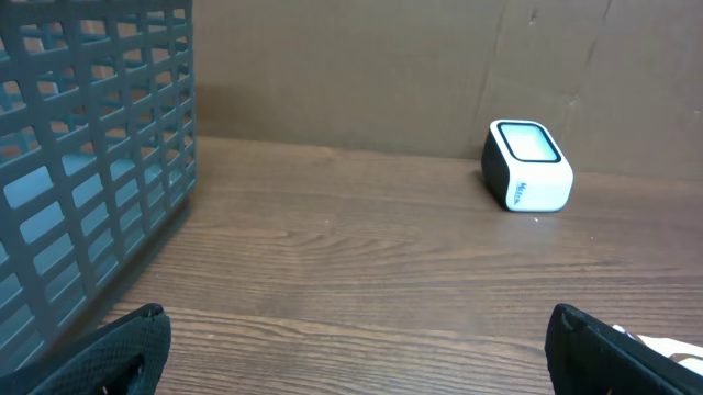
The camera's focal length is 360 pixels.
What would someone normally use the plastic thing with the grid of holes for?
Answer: It is a basket, normally used for holding or carrying items.
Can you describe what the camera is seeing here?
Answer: A brown wood-grain surface stretches out in front of a plain cardboard-like backdrop, with a small white and black device standing near the back right. A blue-grey plastic basket with a grid of openings is on the left. Two dark gripper fingers reach in from the bottom corners, and part of a whitish item shows at the right edge.
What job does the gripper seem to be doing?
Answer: Probably picking up tabletop items
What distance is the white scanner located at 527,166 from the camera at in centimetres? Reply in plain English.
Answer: The white scanner located at 527,166 appears at a camera distance of 45.8 cm.
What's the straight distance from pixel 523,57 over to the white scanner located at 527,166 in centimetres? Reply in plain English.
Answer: Pixel 523,57 and the white scanner located at 527,166 sit about 19.5 cm from each other.
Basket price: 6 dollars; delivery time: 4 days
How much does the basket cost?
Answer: The basket costs 6 dollars.
